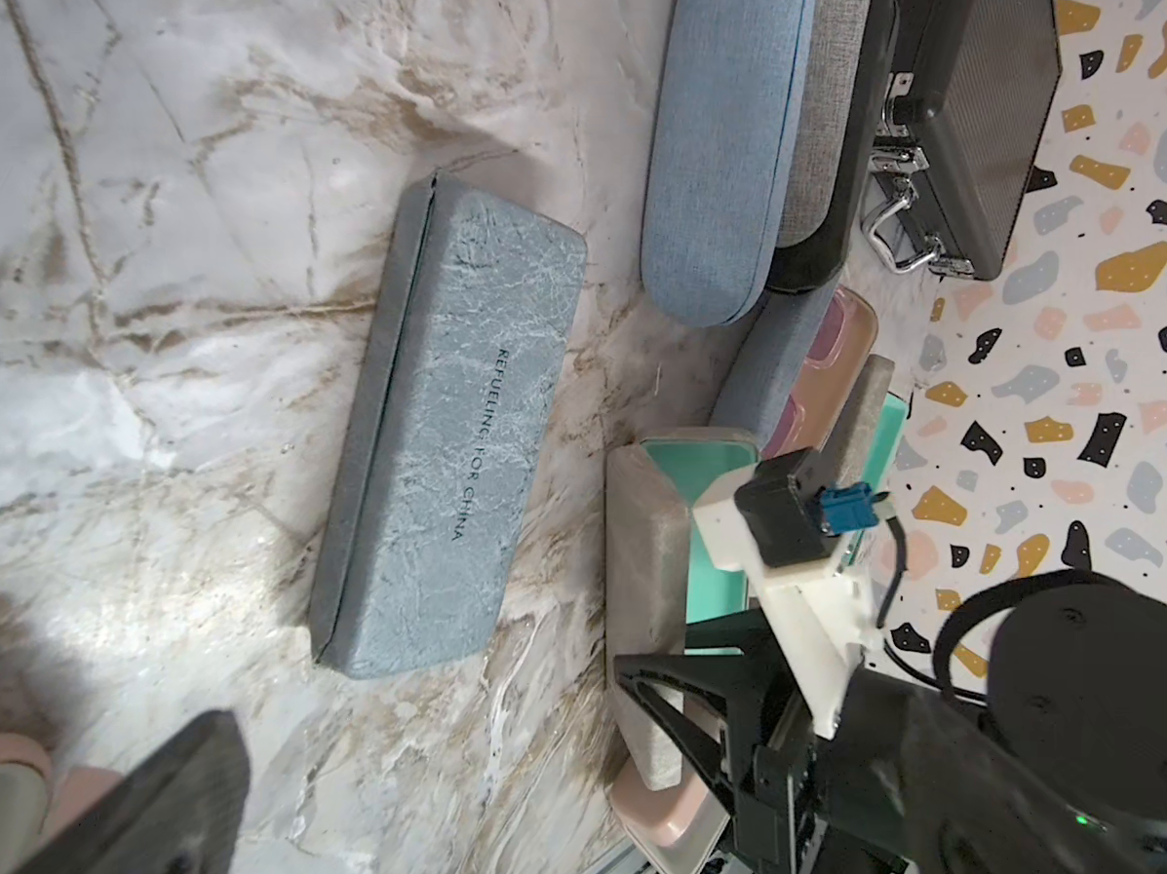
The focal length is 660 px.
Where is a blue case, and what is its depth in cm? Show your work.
Pixel: (730, 102)
Edges: (657, 115), (796, 135)
Apparent size = sqrt((796 - 657)**2 + (135 - 115)**2) = 140 px
Actual size ~ 6.2 cm
Depth = focal length * actual size / apparent size = 660 * 6.2 / 140 = 29.2 cm
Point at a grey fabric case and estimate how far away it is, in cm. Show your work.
Pixel: (483, 273)
Edges: (387, 675), (501, 199)
Apparent size = sqrt((501 - 387)**2 + (675 - 199)**2) = 489 px
Actual size ~ 15.5 cm
Depth = focal length * actual size / apparent size = 660 * 15.5 / 489 = 20.9 cm
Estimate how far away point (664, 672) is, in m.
0.287
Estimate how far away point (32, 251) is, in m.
0.157
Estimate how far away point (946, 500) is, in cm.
74.9
